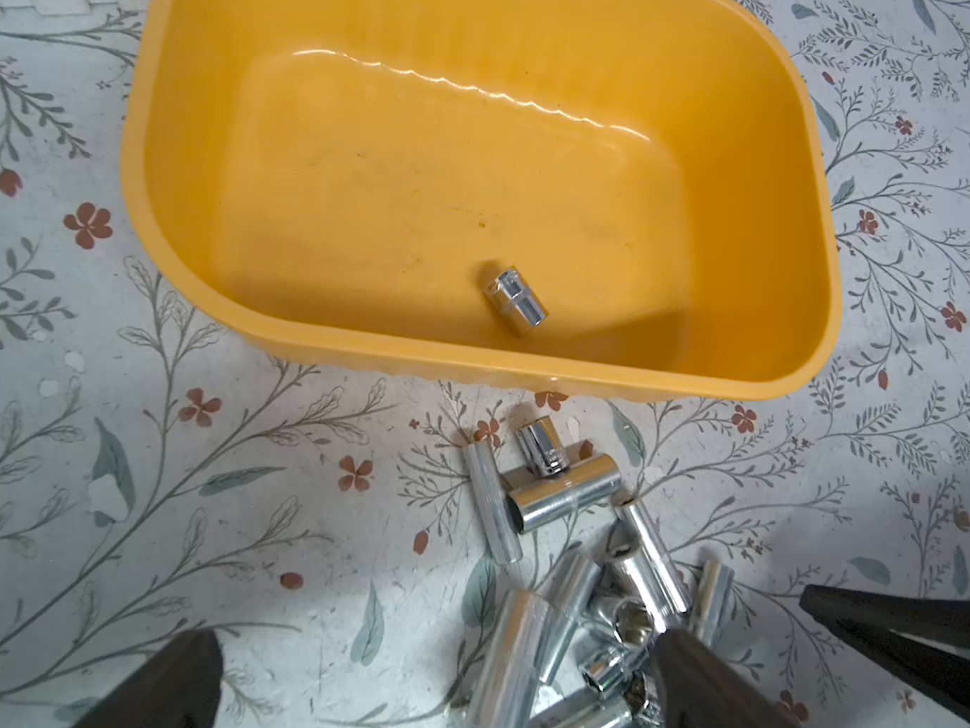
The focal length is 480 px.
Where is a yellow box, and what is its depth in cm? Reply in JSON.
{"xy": [170, 186], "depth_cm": 14.8}
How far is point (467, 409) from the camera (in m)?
0.200
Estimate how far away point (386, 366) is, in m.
0.184
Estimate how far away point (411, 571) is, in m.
0.183
